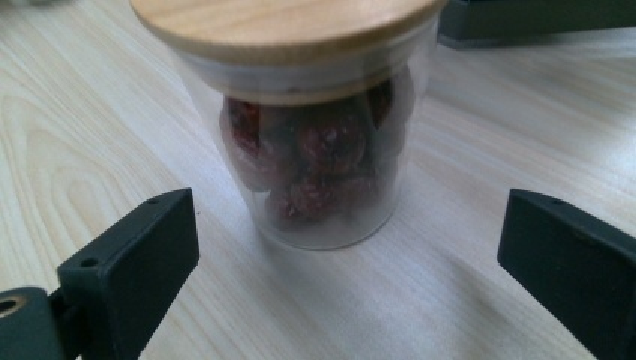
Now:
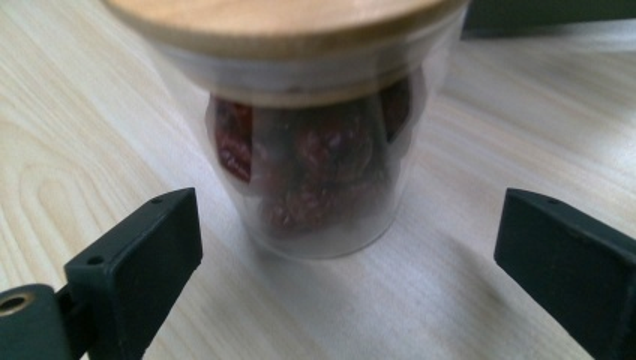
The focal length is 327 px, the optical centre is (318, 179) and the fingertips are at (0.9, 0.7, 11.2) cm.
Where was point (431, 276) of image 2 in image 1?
[426, 266]
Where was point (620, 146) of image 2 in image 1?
[608, 147]
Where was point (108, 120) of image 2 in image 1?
[131, 127]
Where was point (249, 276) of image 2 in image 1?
[258, 266]
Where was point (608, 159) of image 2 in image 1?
[596, 159]
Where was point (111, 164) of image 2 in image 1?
[133, 166]
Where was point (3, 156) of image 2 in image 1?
[37, 160]
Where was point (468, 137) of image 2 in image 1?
[462, 139]
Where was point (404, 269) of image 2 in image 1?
[400, 259]
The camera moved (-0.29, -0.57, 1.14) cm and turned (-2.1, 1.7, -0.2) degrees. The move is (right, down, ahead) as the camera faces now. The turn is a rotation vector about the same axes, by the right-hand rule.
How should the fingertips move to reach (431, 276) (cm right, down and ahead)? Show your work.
Same point in image 1: (426, 266)
Lens distortion: small
Corrected for the turn = (426, 266) rotated by (2.1, -1.7, 0.2) degrees = (414, 253)
Shift in y = 253 − 276 = -23 px
Pixels from centre = 253 − 179 = 74 px
Depth = (focal length × move down − pixels from centre × move ahead) / shift = (327 × (-0.57) − 74 × 1.14) / (-23) = (-186.39 − 84.36) / (-23) = -270.75 / (-23) = 11.8 cm
Right of the camera = (x − centre x) × depth / focal length = (431 − 318) × 11.8 / 327 = 4.1 cm
Down from the camera = (y − centre y) × depth / focal length = (276 − 179) × 11.8 / 327 = 3.5 cm
From the fingertips = (right, down, depth) − fingertips = (4.1, 3.5, 11.8) − (0.9, 0.7, 11.2) = (3.2, 2.8, 0.6) cm
Between the fingers? no
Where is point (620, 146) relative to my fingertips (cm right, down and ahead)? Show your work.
Same point in image 1: (608, 147)
Lens distortion: small
Corrected for the turn = (608, 147) rotated by (2.1, -1.7, 0.2) degrees = (592, 137)
Shift in x = 592 − 620 = -28 px
Pixels from centre = 592 − 318 = 274 px
Depth = (focal length × move right − pixels from centre × move ahead) / shift = (327 × (-0.29) − 274 × 1.14) / (-28) = (-94.83 − 312.36) / (-28) = -407.19 / (-28) = 14.5 cm
Right of the camera = (x − centre x) × depth / focal length = (620 − 318) × 14.5 / 327 = 13.4 cm
Down from the camera = (y − centre y) × depth / focal length = (146 − 179) × 14.5 / 327 = -1.5 cm
From the fingertips = (right, down, depth) − fingertips = (13.4, -1.5, 14.5) − (0.9, 0.7, 11.2) = (12.5, -2.2, 3.3) cm
Between the fingers? no
